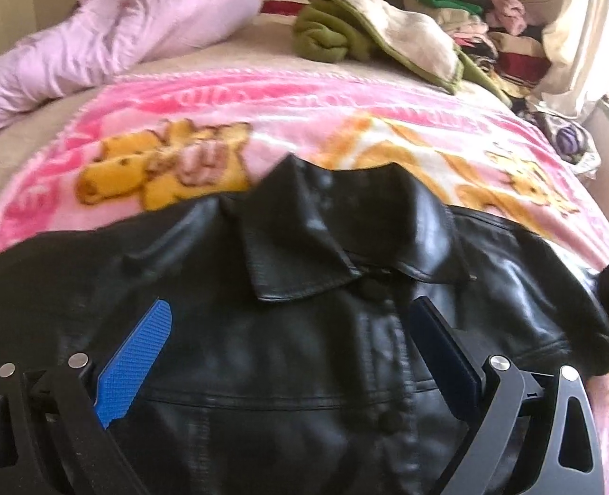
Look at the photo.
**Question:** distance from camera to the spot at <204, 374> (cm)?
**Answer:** 16.3 cm

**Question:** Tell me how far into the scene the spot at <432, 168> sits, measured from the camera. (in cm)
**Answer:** 34.8 cm

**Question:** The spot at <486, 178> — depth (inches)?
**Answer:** 14.2 in

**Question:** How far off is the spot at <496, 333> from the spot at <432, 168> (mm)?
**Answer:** 229 mm

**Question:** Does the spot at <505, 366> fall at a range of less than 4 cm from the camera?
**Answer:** no

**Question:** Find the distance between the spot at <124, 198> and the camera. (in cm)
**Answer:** 25.4 cm

